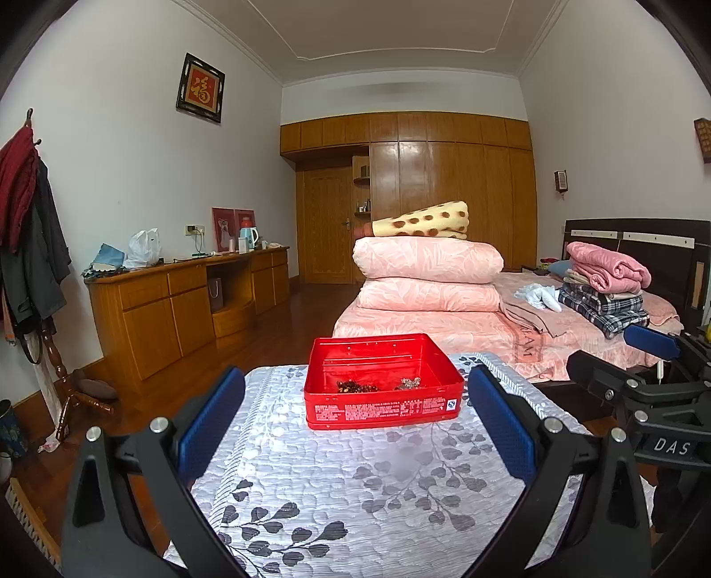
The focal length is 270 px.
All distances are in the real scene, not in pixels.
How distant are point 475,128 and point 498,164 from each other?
1.987 feet

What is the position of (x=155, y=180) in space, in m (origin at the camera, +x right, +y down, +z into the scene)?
(-1.595, -0.884, 1.598)

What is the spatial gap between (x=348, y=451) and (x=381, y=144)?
12.383 feet

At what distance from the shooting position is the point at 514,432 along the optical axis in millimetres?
68

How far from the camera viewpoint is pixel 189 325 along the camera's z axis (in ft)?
5.180

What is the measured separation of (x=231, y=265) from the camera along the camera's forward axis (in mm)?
2325

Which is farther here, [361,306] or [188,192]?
[188,192]

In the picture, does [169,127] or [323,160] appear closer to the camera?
[169,127]

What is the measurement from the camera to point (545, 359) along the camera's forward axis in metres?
0.858

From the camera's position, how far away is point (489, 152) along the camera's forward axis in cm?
307.7

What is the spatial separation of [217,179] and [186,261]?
1.236 meters

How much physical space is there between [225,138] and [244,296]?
68.71 inches

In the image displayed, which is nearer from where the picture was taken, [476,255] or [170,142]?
[476,255]

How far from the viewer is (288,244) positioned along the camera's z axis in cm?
411.0

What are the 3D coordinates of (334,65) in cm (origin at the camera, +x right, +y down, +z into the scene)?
(-33.5, -334.2, 298.8)

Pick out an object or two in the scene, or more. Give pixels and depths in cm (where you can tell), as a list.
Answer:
- grey leaf-print cloth (356, 489): 26.6 cm
- bed (489, 329): 94.3 cm
- coat rack (60, 370)
- wooden wardrobe (443, 196)
- red tin box (382, 403): 37.6 cm
- long wooden cabinet (187, 303): 156.2 cm

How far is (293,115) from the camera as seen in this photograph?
3491 millimetres

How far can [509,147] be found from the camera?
2.993 m
